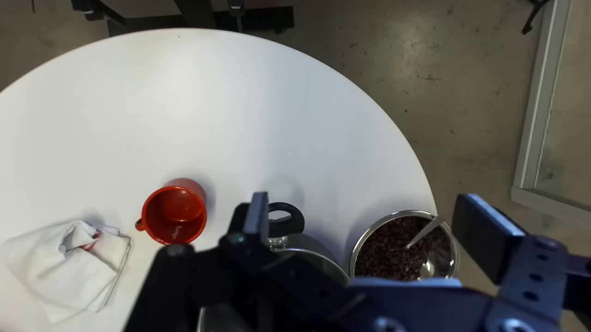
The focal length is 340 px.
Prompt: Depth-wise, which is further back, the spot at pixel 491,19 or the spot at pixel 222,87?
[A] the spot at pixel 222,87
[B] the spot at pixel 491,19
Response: [B] the spot at pixel 491,19

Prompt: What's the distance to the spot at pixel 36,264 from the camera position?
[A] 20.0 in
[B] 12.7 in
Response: [A] 20.0 in

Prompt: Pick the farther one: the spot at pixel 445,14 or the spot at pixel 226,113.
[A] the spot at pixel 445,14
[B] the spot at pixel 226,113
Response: [A] the spot at pixel 445,14

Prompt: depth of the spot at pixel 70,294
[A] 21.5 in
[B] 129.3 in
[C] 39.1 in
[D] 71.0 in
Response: [A] 21.5 in

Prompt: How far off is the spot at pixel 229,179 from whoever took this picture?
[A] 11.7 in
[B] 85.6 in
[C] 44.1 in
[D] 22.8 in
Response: [D] 22.8 in

